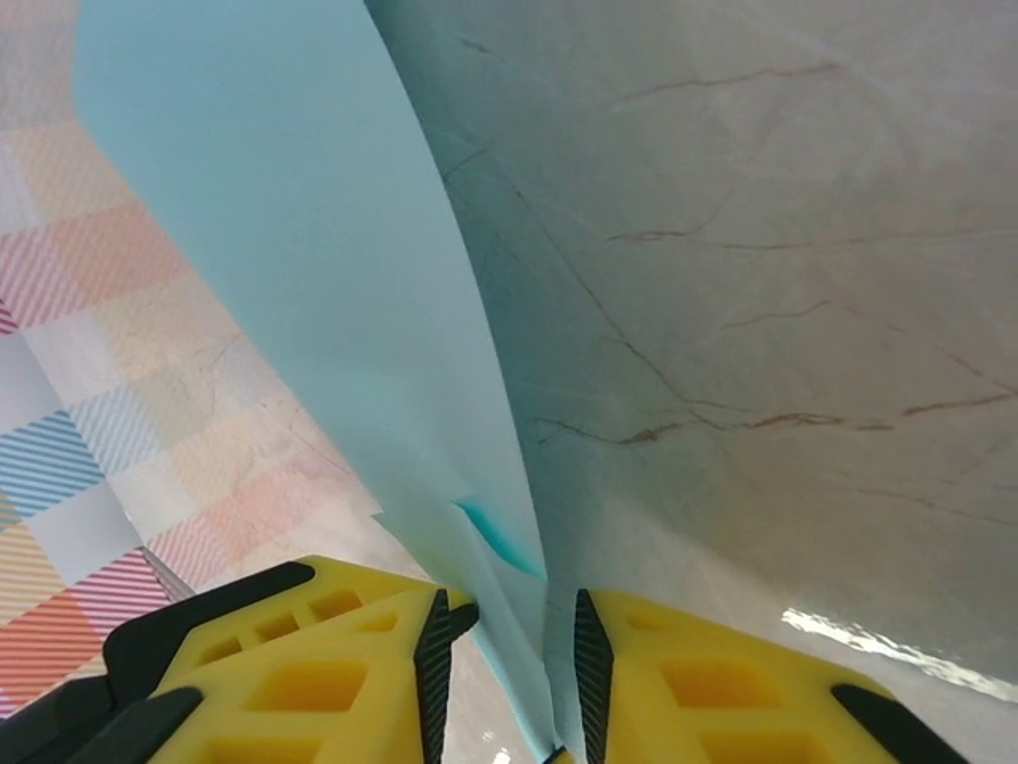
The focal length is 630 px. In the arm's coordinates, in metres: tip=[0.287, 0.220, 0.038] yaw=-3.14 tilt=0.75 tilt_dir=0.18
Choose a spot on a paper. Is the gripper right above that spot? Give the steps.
Paper: pixel (231, 126)
Spot straight below the gripper: (618, 518)
Gap right in the image ≈ -0.099 m
Gap up in the image ≈ 0.054 m
Image right, in the arm's axes = (cos(yaw), sin(yaw)) = (cos(-3.14), sin(-3.14)) = (-1.000, -0.002)
Image up, in the arm's axes = (-sin(yaw), cos(yaw)) = (0.002, -1.000)
Move = gap right · image right + gap up · image up = -0.099 · (-1.000, -0.002) + 0.054 · (0.002, -1.000) = (0.099, -0.054) m
Goal = tip + move = (0.287, 0.220) + (0.099, -0.054) = (0.386, 0.166) m
Length of the move = √(0.099² + (-0.054)²) = 0.113 m
Lined up (within 0.02 m)? 0.113 ≥ 0.02, so no
